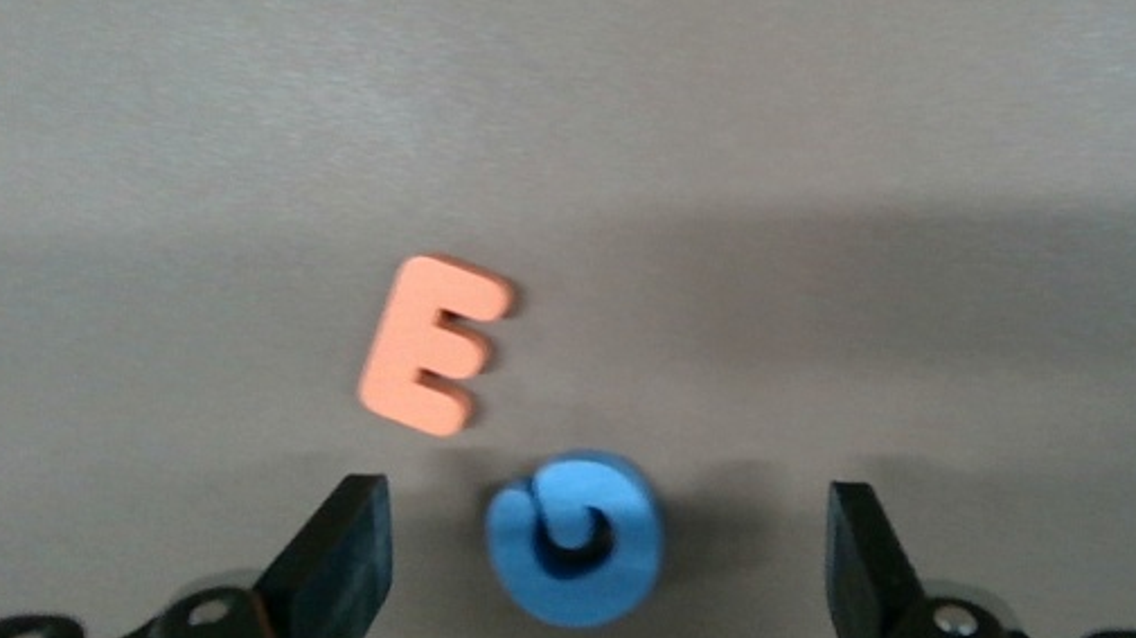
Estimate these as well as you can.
- need width of the round blue letter located at (578, 542)
Give it in centimeters. Digits only.
= 3.3
- The round blue letter located at (578, 542) — depth, in centimeters? Digits only.
= 16.4
